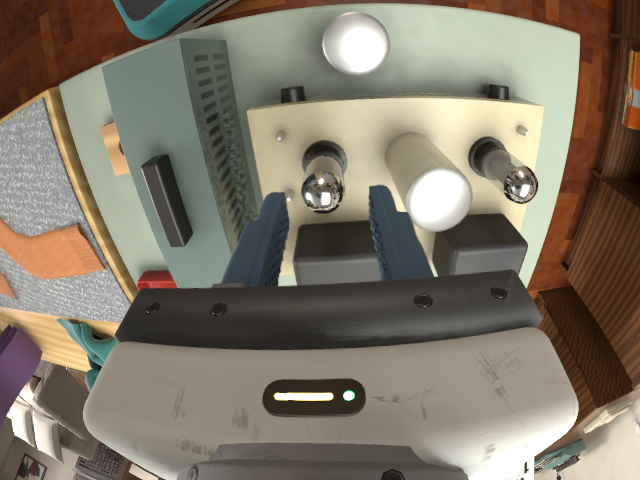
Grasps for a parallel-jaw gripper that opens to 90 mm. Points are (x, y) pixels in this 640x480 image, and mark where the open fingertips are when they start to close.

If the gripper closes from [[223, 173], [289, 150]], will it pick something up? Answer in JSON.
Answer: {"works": false, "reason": "misses"}

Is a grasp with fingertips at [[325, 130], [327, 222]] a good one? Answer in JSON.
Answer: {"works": true}

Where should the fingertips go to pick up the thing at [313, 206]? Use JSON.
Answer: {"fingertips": [[289, 177], [359, 181]]}

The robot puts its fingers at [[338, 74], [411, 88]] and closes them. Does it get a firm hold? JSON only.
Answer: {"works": false, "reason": "finger_hits_object"}

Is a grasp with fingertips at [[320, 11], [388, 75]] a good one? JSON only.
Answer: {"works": true}

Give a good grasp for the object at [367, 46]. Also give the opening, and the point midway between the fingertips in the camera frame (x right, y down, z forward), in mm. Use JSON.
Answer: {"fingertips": [[333, 6], [370, 84]], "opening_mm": 66, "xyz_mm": [24, -142, 193]}

